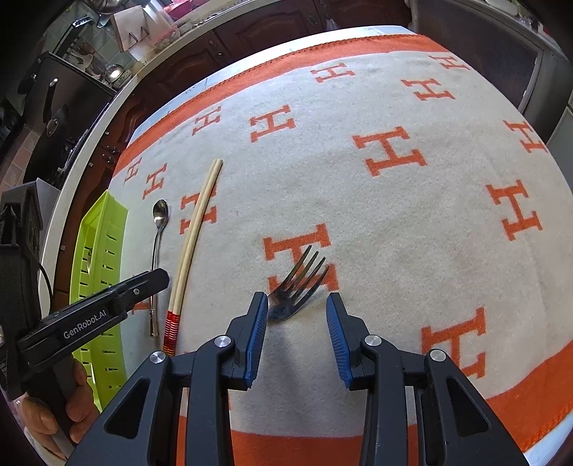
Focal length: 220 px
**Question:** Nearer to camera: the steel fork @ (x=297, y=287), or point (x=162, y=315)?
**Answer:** the steel fork @ (x=297, y=287)

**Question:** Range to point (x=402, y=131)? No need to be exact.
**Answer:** 0.15 m

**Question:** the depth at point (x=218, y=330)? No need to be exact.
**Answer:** 0.15 m

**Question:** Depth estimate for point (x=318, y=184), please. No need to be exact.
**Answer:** 0.16 m

